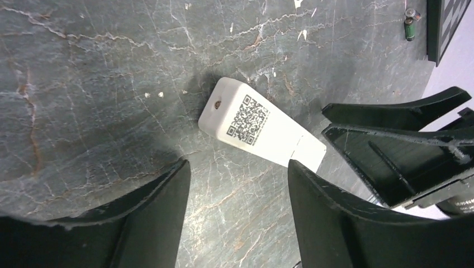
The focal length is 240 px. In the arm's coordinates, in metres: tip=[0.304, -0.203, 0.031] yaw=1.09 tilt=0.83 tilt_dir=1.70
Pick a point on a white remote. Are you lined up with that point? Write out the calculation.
White remote: at (241, 118)
Where the gripper would land if lowered vertically: (214, 151)
Error right in the picture ≈ 0.004 m
Error up in the picture ≈ 0.029 m
Picture right, in the arm's axes = (cos(yaw), sin(yaw)) = (cos(1.09), sin(1.09)) = (0.462, 0.887)
Picture up, in the arm's axes = (-sin(yaw), cos(yaw)) = (-0.887, 0.462)
Move = error right × picture right + error up × picture up = 0.004 × (0.462, 0.887) + 0.029 × (-0.887, 0.462) = (-0.024, 0.017) m
Goal = tip + move = (0.304, -0.203) + (-0.024, 0.017) = (0.280, -0.186) m
Distance to move = √((-0.024)² + 0.017²) = 0.029 m
Lined up (within 0.02 m)? 0.029 ≥ 0.02, so no
